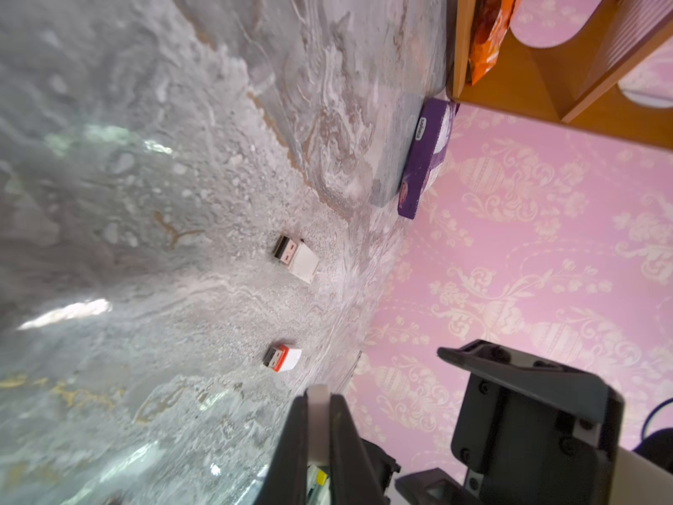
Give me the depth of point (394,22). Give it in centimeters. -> Point (394,22) sits about 17.7 centimeters away.
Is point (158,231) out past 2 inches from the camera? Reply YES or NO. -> YES
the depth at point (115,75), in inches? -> Roughly 2.3 inches from the viewpoint.
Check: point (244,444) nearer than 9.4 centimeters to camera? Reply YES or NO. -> NO
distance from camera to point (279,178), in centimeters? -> 12.7 centimeters from the camera.
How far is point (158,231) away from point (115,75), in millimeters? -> Looks like 39 millimeters.
